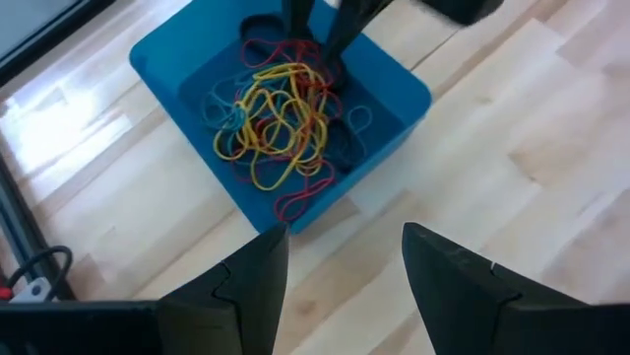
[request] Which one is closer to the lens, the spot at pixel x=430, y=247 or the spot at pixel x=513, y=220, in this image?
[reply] The spot at pixel x=430, y=247.
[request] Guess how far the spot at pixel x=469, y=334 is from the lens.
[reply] Approx. 6.8 centimetres.
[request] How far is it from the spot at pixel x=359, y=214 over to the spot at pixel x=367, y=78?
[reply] Approx. 14.3 centimetres.
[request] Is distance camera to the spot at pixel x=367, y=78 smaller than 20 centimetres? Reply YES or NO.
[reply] NO.
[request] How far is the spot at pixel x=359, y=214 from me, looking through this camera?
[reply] Approx. 32.7 centimetres.
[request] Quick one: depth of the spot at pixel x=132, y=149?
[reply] Approx. 37.3 centimetres.
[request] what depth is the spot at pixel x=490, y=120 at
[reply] Approx. 33.9 centimetres.
